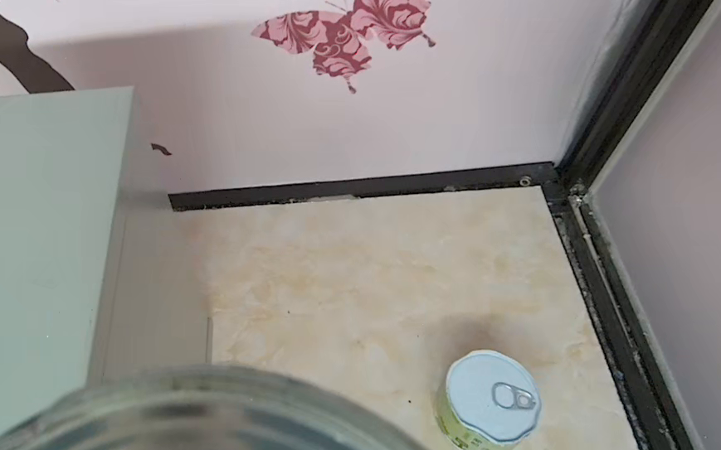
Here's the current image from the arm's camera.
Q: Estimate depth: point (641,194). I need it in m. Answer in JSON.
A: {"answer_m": 0.703}
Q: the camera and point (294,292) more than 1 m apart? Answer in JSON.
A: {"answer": false}
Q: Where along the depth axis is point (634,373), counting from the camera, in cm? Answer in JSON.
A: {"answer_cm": 65.9}
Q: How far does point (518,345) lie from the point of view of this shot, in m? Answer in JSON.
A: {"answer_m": 0.636}
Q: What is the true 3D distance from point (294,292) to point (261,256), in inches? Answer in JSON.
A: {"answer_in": 2.3}
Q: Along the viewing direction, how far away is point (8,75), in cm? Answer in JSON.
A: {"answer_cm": 53.4}
